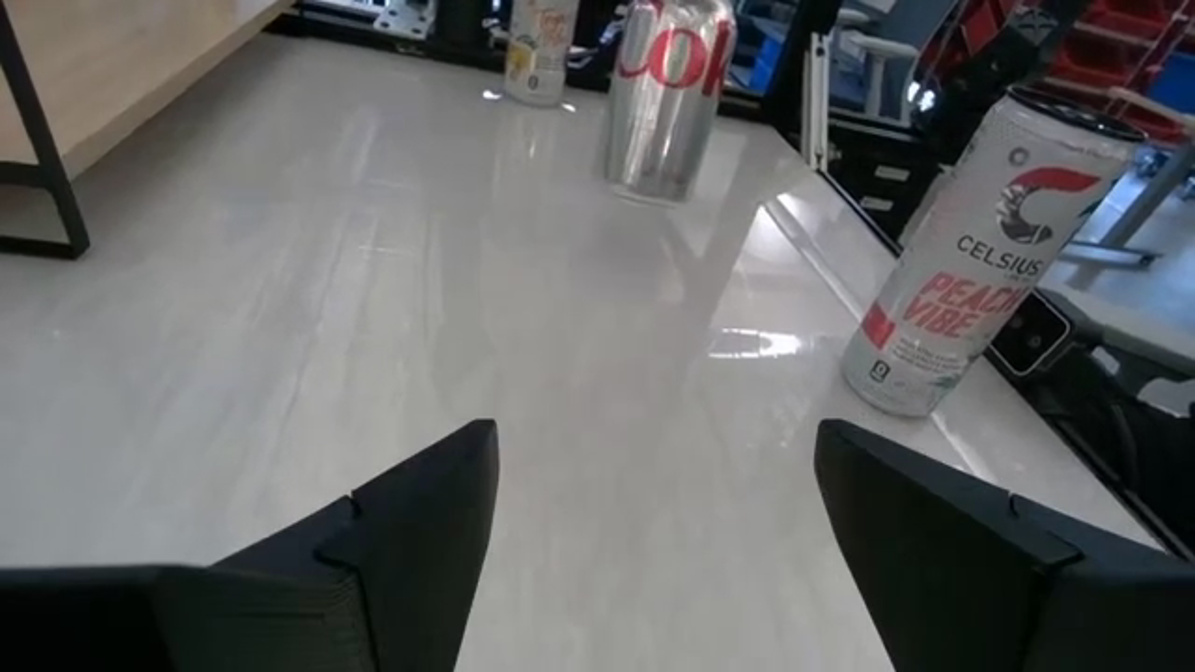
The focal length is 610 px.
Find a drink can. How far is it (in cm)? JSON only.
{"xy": [536, 92], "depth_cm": 55.6}
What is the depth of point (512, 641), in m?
0.187
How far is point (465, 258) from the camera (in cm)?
34.6
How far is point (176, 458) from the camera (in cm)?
20.7
